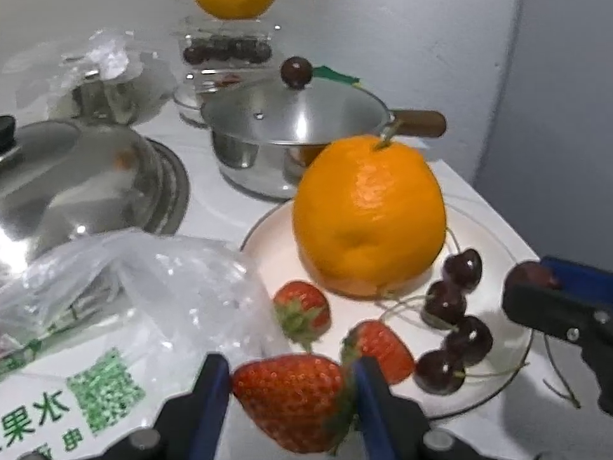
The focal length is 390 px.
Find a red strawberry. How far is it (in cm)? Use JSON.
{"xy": [291, 405], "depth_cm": 10.3}
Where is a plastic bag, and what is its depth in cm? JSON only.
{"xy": [49, 368], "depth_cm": 20.4}
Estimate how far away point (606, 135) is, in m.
0.335
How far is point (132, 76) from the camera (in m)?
0.394
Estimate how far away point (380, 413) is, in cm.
8.9
